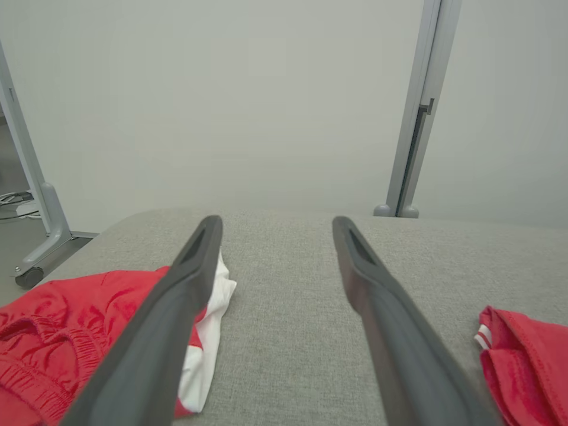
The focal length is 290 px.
1. distance camera pixel (285, 316)
Pixel (285, 316) sits about 10in away.
2. Give me the range from the camera to pixel (58, 45).
26in from the camera.
3. Is pixel (519, 289) in excess of 9in from the lens? Reply YES or NO.
YES.
4. I want to know how far pixel (67, 113) is from the camera.
About 29in from the camera.
